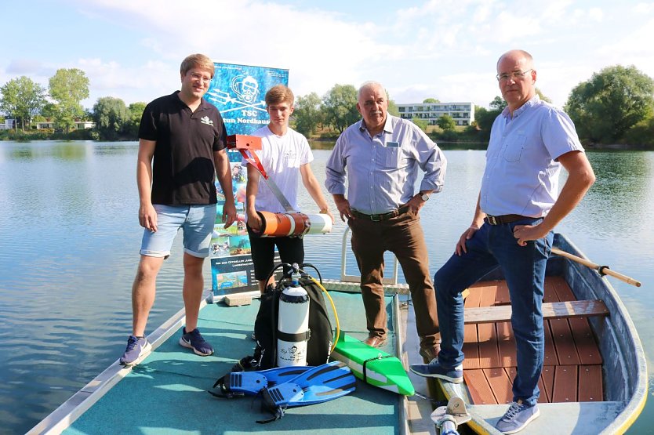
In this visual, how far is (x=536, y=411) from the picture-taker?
8.56 ft

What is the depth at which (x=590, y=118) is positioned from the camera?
146 ft

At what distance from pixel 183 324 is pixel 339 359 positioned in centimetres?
139

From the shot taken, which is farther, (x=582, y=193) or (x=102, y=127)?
(x=102, y=127)

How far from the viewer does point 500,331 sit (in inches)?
160

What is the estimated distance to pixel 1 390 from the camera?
409 centimetres

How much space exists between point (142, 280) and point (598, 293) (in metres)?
3.50

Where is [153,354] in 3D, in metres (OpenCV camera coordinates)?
(-1.22, 0.97, 3.46)

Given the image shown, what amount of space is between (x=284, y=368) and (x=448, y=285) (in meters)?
1.14

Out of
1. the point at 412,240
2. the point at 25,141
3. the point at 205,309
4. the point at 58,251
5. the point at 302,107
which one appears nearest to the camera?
the point at 412,240

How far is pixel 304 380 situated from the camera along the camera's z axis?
2949 millimetres

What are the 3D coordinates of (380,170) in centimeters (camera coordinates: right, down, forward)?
(37, -33, 343)

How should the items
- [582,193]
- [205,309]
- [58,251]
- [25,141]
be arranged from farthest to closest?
[25,141] → [58,251] → [205,309] → [582,193]

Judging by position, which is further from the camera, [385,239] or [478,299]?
[478,299]

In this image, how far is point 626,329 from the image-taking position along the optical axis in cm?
314

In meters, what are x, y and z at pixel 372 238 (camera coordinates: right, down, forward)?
(0.33, 0.15, 3.57)

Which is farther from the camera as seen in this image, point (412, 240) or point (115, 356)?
point (115, 356)

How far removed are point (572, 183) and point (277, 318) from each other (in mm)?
1858

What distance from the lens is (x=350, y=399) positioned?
9.59 feet

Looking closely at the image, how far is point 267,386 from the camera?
9.55 feet

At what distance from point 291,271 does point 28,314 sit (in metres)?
4.40

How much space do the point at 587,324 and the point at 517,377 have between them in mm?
1713

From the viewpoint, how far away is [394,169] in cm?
343
